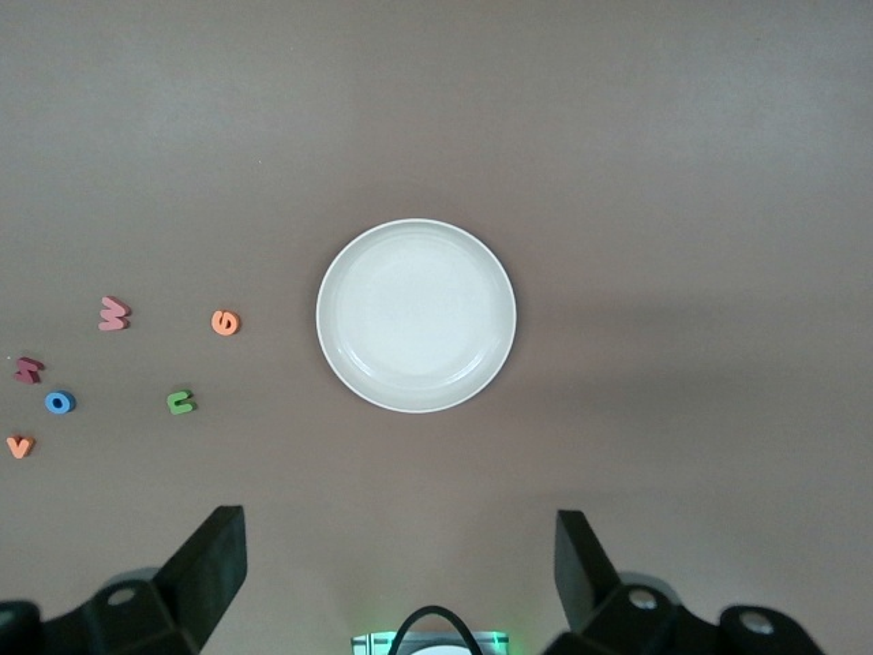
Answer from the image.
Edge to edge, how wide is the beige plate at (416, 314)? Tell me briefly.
Side to side, the width of the beige plate at (416, 314) is about 7.8 in.
